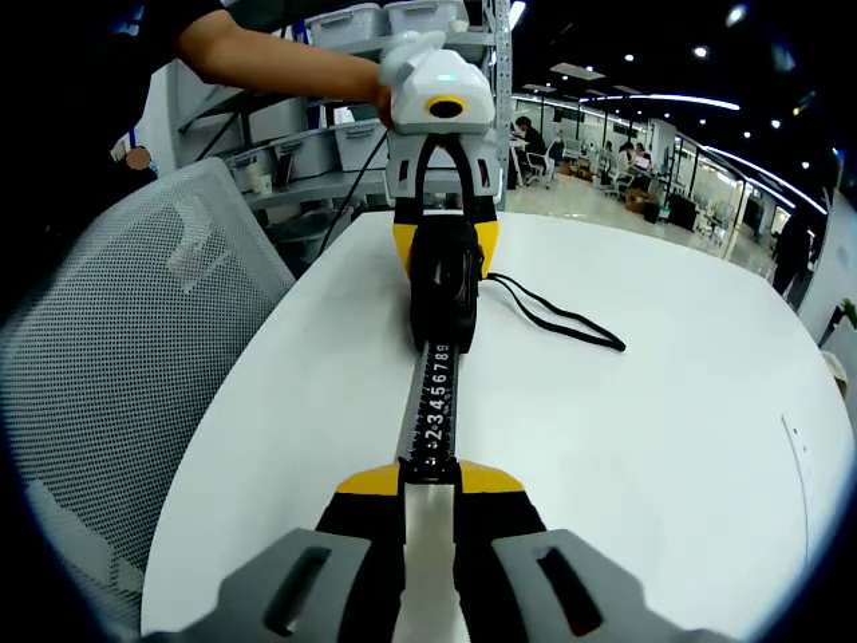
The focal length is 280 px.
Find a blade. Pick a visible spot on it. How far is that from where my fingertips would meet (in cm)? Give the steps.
Where the fingertips would meet: at (441, 461), depth: about 12.5 cm
Blade: at (426, 461), depth: about 12.0 cm
Forward = object depth - fingertip depth = 12.0 - 12.5 = -0.5 cm
Right of the fingertips: about -0.7 cm
Down from the fingertips: about -0.3 cm
Total distance = sqrt(forward^2 + right^2 + down^2) = sqrt((-0.5)^2 + (-0.7)^2 + (-0.3)^2) = 0.9 cm
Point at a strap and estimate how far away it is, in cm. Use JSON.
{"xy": [611, 342], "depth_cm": 20.9}
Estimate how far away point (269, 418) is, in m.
0.165
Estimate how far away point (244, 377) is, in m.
0.191
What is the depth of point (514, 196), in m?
3.464
